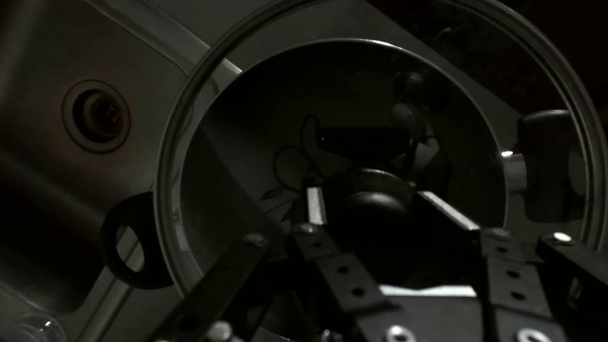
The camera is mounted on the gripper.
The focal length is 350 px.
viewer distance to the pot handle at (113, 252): 0.302 meters
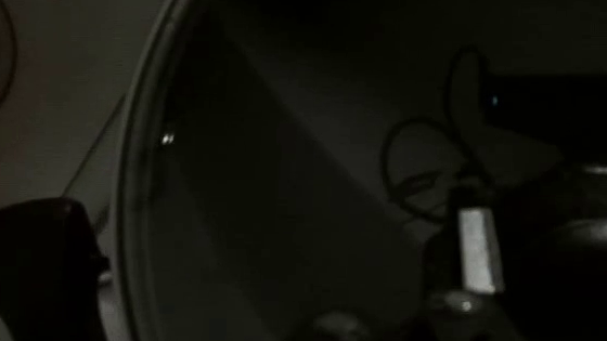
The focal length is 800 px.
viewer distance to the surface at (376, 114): 0.225 meters
